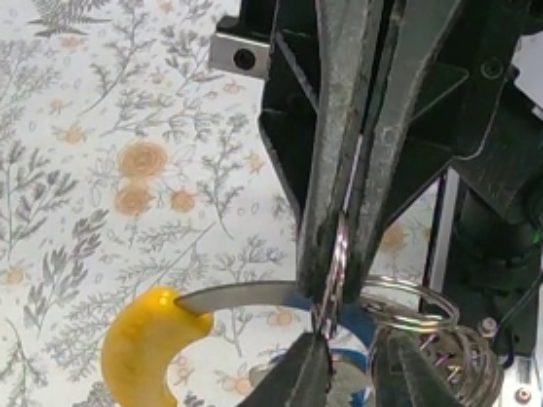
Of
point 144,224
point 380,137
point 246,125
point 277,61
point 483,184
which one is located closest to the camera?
point 380,137

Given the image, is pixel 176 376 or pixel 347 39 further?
pixel 176 376

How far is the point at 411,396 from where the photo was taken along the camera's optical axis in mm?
104

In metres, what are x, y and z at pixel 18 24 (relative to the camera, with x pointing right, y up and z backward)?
(-0.235, 0.166, -0.755)

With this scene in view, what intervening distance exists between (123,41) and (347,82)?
619 millimetres

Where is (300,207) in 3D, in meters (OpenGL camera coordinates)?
(0.007, -0.001, -0.166)

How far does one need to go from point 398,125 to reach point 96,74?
0.60 meters

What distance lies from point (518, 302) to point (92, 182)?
0.35 metres

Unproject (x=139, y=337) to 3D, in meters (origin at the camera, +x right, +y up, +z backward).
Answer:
(-0.032, -0.033, -0.188)

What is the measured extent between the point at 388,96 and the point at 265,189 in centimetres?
47.4

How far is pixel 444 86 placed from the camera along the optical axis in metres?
0.18

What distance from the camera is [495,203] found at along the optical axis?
468mm

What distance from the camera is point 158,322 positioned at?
0.601 ft

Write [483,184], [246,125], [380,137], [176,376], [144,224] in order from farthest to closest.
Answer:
[246,125], [144,224], [176,376], [483,184], [380,137]

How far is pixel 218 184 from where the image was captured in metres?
0.62

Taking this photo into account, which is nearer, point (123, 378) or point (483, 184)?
point (123, 378)

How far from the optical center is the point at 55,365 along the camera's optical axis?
0.54 m

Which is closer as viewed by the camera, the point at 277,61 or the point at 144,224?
the point at 277,61

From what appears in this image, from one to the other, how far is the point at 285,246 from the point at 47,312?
17.8 cm

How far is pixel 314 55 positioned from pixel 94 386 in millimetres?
399

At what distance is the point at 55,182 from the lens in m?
0.63

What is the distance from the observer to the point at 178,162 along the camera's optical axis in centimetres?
64.0

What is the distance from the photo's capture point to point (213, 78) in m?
0.70
